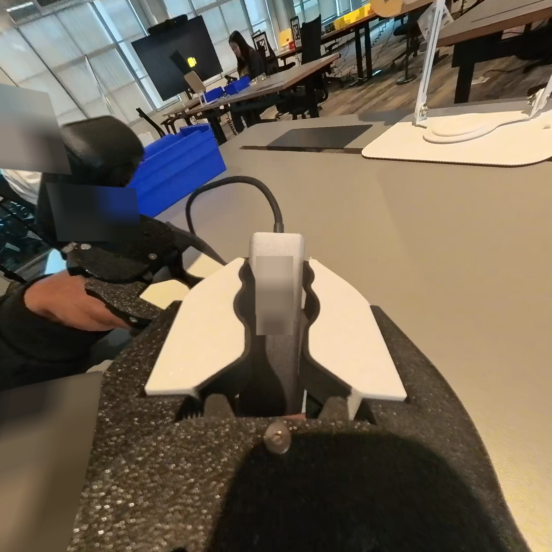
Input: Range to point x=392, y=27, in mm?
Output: About 4351 millimeters.
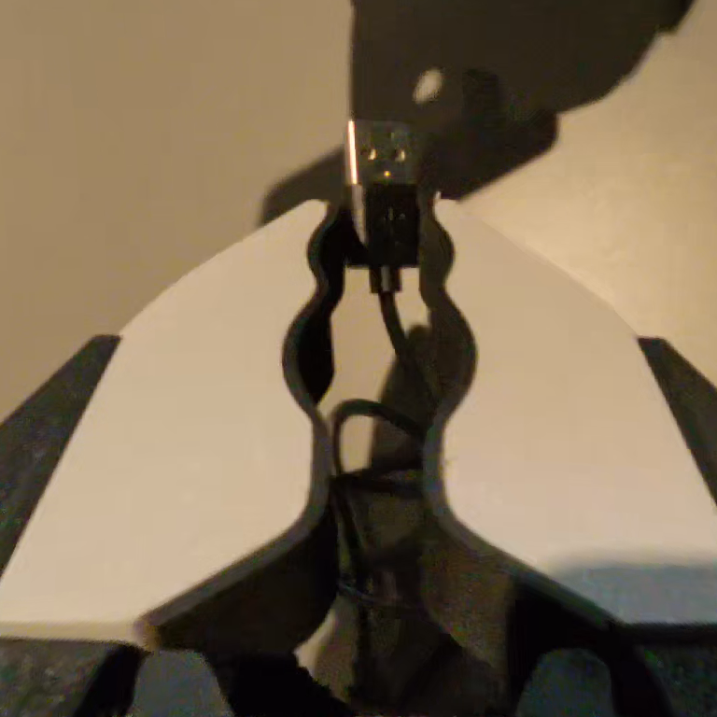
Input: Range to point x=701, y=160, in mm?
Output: About 173 millimeters.
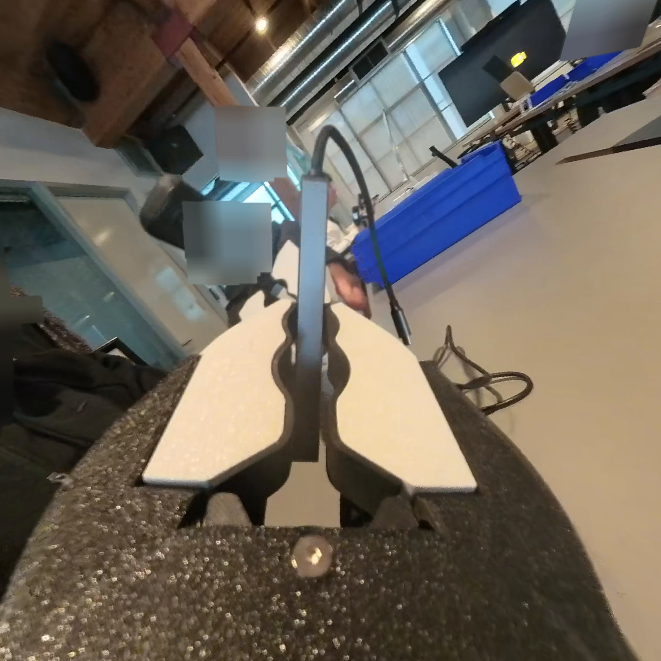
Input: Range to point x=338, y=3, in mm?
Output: About 3797 millimeters.
